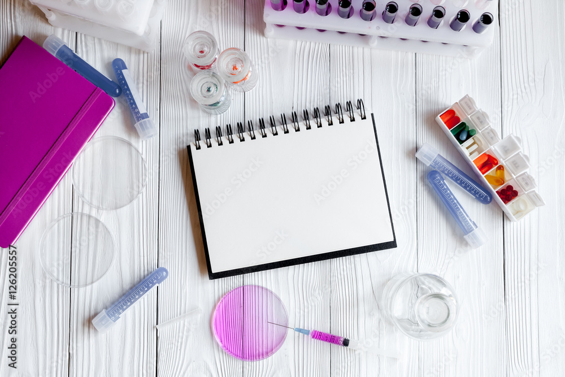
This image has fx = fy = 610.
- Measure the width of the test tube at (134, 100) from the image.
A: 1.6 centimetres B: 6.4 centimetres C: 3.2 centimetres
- A
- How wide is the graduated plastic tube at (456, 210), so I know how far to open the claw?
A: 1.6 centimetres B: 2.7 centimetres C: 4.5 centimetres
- A
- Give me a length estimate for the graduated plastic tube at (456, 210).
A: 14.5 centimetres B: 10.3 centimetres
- B
